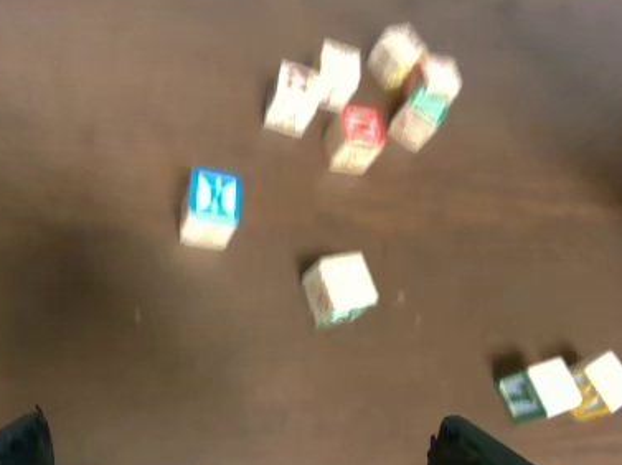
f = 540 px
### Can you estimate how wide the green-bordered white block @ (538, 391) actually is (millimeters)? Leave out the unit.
42

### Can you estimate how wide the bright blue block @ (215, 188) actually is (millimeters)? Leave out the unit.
31

